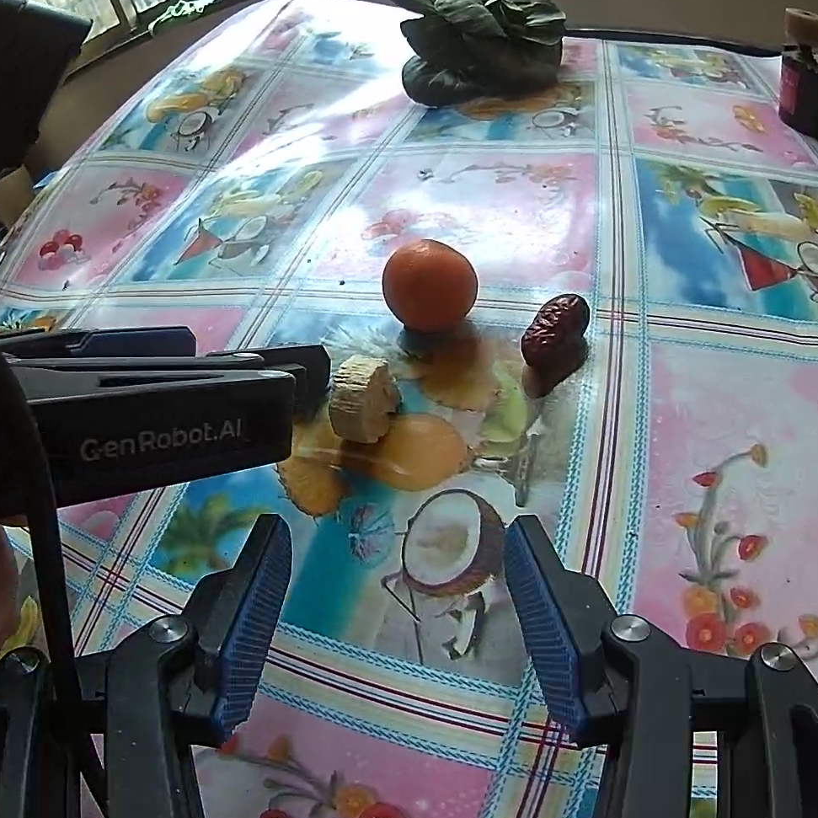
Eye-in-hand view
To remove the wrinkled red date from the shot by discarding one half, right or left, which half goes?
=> right
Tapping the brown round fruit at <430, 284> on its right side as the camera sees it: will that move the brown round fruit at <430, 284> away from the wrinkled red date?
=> yes
